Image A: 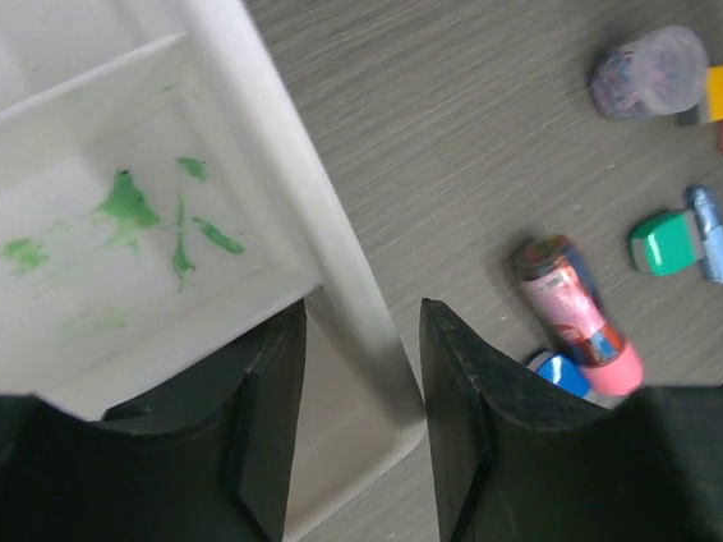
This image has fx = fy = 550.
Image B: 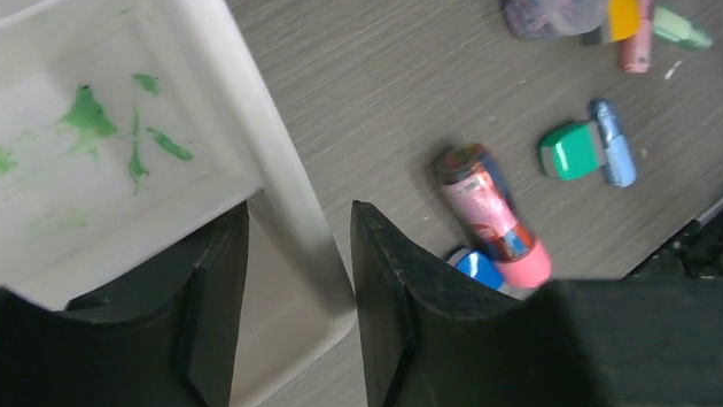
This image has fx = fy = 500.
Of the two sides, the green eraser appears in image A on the right.
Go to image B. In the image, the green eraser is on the right.
